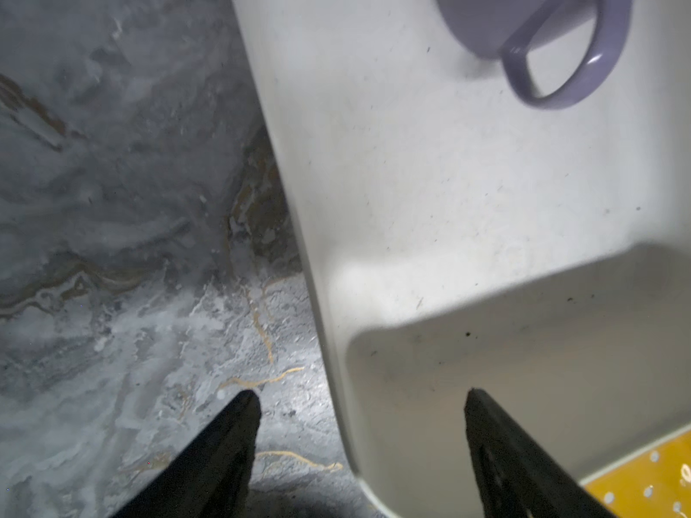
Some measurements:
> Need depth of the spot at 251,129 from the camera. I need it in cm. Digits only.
15.4
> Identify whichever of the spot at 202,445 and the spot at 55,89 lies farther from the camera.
spot at 55,89
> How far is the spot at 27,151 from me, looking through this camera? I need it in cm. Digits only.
14.5
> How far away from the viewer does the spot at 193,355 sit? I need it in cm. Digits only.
16.5
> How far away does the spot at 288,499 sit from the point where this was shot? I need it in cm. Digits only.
18.2
